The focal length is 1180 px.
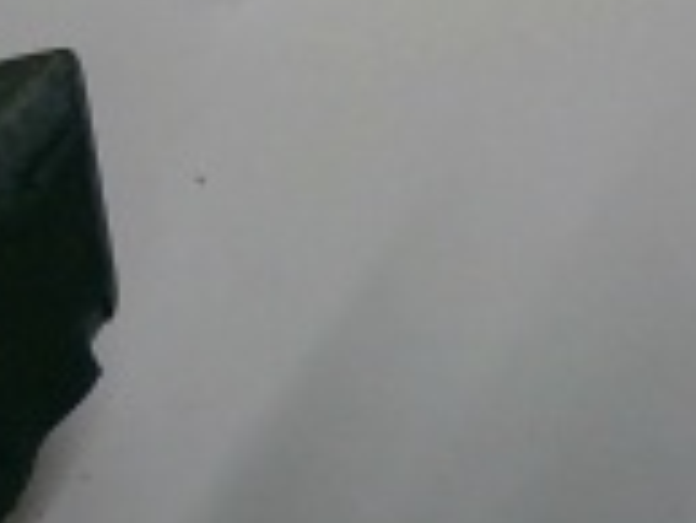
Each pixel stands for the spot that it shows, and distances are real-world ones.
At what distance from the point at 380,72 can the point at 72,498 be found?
0.286 ft

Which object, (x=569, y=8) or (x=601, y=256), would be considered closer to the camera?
(x=601, y=256)

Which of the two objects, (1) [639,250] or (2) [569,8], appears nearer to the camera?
(1) [639,250]

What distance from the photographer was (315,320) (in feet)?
0.602

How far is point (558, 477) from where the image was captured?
0.501 feet

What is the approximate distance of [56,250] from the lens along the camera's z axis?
94mm

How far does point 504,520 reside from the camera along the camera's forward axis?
15.2cm

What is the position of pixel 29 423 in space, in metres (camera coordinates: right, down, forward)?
(-0.022, 0.011, 0.091)

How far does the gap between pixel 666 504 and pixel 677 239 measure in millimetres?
41

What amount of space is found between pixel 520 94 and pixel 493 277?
0.038 m

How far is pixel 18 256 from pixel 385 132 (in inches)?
4.68

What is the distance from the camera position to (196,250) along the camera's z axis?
0.664 feet

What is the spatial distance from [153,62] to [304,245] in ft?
0.216

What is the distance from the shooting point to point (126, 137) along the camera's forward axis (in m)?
0.227

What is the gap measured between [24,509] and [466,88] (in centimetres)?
9.5

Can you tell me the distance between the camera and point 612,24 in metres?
0.198

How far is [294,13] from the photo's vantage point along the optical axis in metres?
0.231

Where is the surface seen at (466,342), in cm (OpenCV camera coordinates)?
(1.8, 1.1, 17.1)

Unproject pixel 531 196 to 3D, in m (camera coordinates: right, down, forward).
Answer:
(0.029, -0.010, 0.182)

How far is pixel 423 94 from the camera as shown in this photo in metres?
0.205
